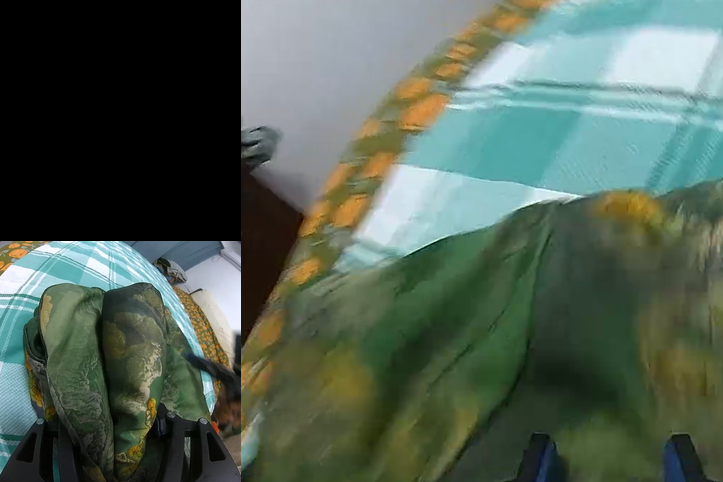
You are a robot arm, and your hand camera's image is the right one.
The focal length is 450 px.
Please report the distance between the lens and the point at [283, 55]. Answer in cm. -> about 148.8 cm
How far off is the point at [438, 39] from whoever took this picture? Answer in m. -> about 1.903 m
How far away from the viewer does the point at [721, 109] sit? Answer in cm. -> about 22.1 cm
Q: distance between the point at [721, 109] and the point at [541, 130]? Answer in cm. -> about 12.2 cm
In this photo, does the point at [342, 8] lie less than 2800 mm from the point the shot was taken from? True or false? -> true
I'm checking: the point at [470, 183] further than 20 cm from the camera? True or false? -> true
